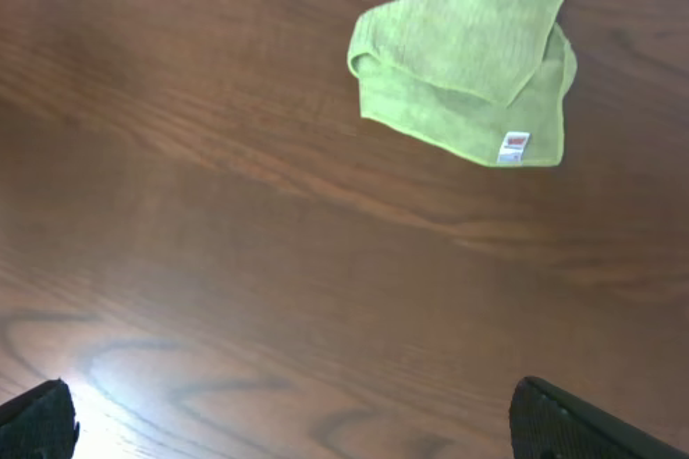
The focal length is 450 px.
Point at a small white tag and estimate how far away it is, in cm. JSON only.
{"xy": [514, 145], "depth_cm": 45.0}
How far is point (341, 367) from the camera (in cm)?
43.1
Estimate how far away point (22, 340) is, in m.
0.443
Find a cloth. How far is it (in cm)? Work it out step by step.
Pixel: (464, 63)
Edges: (359, 83), (571, 83)
Size in the image = 571 − 359 = 212 px
True size ≈ 20.9 cm
Depth = focal length × true size ÷ size in the image = 450 × 20.9 ÷ 212 = 44.4 cm
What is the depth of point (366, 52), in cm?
46.1
